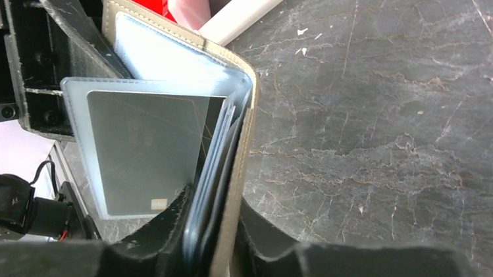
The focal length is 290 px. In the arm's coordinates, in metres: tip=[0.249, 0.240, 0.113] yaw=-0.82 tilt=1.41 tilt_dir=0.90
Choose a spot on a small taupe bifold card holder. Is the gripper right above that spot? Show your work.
Small taupe bifold card holder: at (162, 123)
Going straight down, the gripper lands at: (209, 190)
Gap right in the image ≈ 0.013 m (as if seen from straight overhead; perspective puts the point's pixel left of the landing spot)
Gap up in the image ≈ 0.014 m
Image right, in the arm's axes = (cos(yaw), sin(yaw)) = (cos(-0.82), sin(-0.82)) = (0.682, -0.731)
Image up, in the arm's axes = (-sin(yaw), cos(yaw)) = (0.731, 0.682)
Move = gap right * image right + gap up * image up = 0.013 * (0.682, -0.731) + 0.014 * (0.731, 0.682) = (0.019, 0.000) m
Target = tip + move = (0.249, 0.240) + (0.019, 0.000) = (0.268, 0.240) m
Length of the move = sqrt(0.019^2 + 0.000^2) = 0.019 m
Lined up (within 0.02 m)? 0.019 < 0.02, so yes
